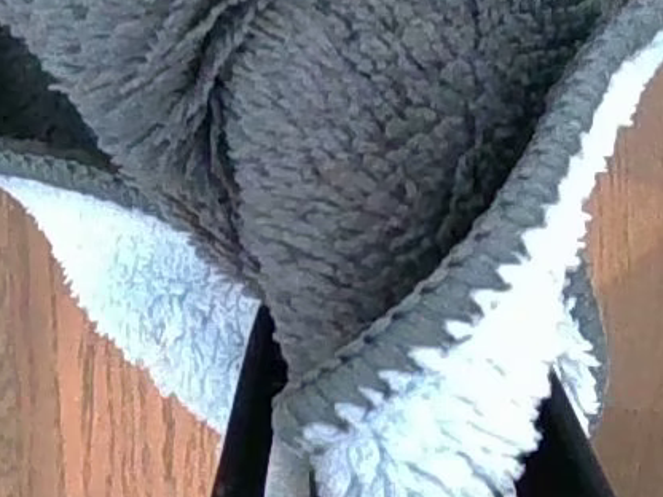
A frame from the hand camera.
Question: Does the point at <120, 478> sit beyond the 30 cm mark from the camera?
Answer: Yes

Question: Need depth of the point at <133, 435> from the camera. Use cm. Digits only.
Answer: 50.9

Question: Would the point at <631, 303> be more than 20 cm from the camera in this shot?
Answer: Yes

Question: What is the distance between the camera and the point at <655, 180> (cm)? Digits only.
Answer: 47.4

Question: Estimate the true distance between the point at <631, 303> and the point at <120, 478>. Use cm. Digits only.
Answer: 26.4

